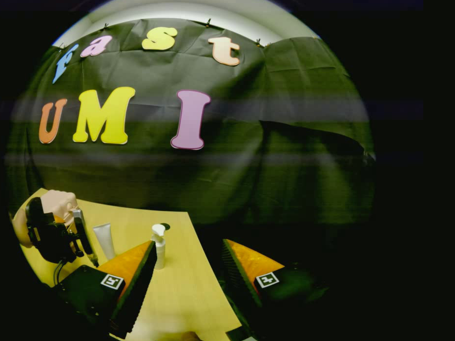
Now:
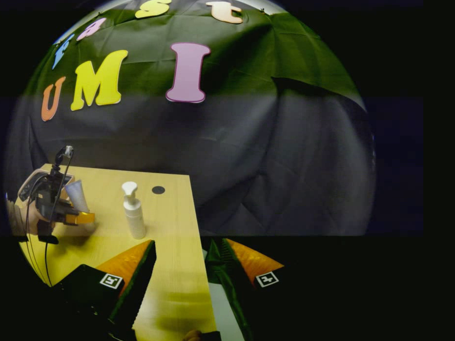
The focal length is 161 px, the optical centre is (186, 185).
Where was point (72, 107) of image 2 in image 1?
[75, 138]
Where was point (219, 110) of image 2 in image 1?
[215, 154]
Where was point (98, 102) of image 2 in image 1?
[103, 140]
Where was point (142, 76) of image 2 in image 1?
[149, 121]
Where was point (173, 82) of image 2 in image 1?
[177, 130]
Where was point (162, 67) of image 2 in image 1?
[167, 113]
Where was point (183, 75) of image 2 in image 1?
[186, 125]
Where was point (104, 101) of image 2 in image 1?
[110, 140]
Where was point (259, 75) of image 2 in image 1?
[249, 120]
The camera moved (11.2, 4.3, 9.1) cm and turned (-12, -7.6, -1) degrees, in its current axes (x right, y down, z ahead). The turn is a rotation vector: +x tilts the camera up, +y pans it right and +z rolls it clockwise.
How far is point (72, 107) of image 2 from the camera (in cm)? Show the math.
In image 1: (75, 138)
Lens distortion: too large to triangulate
Estimated depth ≈ 57.3 cm
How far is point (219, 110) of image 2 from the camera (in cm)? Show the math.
In image 1: (215, 154)
Lens distortion: too large to triangulate
Estimated depth ≈ 66.6 cm
